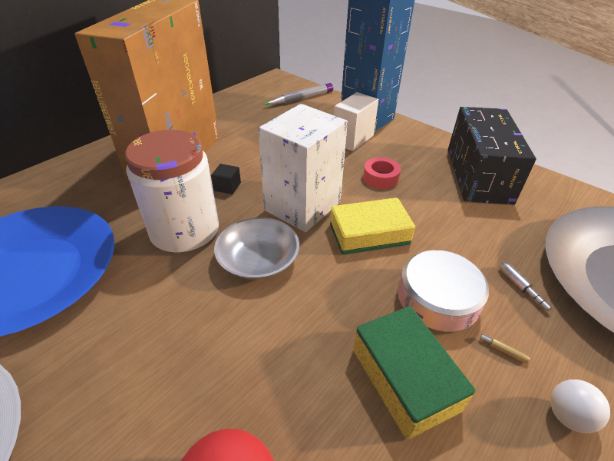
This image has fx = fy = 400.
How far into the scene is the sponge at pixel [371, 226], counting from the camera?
46.5 cm

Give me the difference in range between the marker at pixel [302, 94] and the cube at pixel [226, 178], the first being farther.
22.3 cm

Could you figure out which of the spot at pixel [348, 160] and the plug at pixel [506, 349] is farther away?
the spot at pixel [348, 160]

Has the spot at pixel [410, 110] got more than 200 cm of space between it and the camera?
yes

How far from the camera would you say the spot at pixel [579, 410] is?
31.0 cm

